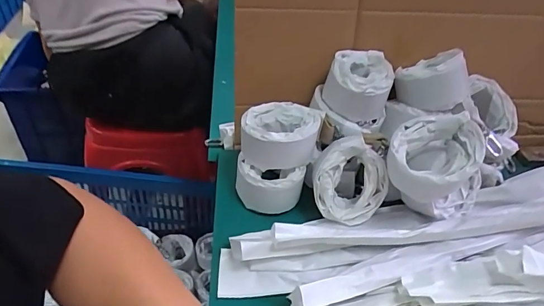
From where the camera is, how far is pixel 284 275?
1.427ft

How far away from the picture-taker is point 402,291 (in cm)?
38.3

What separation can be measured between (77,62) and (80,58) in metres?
0.013

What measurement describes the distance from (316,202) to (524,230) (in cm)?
24.3

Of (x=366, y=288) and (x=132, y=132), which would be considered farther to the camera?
(x=132, y=132)

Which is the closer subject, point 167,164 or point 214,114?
point 214,114

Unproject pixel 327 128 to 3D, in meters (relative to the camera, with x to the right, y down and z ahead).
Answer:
(0.071, -0.032, 0.511)

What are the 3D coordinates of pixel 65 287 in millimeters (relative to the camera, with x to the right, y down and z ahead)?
(-156, 102, 302)

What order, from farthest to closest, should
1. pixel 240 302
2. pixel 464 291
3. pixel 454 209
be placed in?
pixel 454 209
pixel 240 302
pixel 464 291

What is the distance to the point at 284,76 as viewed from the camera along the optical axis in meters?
0.674

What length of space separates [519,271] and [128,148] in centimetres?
89.4

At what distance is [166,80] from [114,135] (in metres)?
0.216

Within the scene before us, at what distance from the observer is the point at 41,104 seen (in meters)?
1.449

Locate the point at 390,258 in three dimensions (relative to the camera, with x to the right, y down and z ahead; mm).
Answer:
(124, 110, 415)

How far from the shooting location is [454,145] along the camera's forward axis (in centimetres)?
46.4

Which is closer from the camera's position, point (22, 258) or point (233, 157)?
point (22, 258)

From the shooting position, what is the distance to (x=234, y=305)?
1.355ft

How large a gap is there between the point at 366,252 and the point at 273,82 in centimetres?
35.5

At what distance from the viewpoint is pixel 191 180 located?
0.966 meters

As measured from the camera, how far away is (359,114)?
0.507 m

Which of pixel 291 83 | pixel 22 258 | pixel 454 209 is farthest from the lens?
pixel 291 83

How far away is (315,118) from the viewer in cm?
50.2

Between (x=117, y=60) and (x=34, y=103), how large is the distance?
0.795 m
